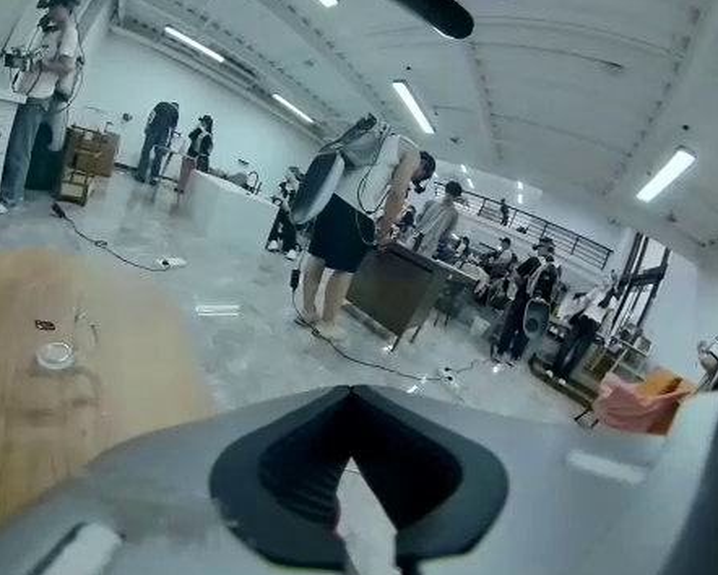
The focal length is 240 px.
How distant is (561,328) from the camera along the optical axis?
5.387 m

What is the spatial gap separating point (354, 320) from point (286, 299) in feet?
1.878

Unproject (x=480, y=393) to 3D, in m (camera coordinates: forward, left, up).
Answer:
(1.679, -0.891, -0.796)

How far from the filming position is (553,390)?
2.413 m

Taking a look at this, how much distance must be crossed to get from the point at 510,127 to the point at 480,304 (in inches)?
121.06

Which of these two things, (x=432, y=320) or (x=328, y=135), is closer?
(x=432, y=320)

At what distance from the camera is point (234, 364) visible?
0.937 metres

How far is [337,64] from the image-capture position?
2363 millimetres

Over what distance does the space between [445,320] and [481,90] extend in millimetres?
2783

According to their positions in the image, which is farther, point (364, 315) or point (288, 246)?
point (288, 246)

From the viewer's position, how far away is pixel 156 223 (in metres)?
1.773

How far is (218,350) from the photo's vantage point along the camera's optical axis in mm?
958

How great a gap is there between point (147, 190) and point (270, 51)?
2721 mm

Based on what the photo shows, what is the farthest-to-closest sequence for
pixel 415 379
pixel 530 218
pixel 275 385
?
pixel 530 218, pixel 415 379, pixel 275 385

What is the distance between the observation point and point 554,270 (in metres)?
2.183

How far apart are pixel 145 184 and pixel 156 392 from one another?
378.6cm

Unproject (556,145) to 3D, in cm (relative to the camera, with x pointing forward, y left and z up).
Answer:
(221.6, -240.6, 162.9)

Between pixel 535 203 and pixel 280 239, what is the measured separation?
582.5cm

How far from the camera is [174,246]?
1584 mm

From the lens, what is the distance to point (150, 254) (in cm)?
129.2

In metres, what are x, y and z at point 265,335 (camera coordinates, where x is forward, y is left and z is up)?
(1.231, 0.486, -0.259)

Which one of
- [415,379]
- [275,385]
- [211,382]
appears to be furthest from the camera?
[415,379]

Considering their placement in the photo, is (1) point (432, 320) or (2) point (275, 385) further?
(1) point (432, 320)
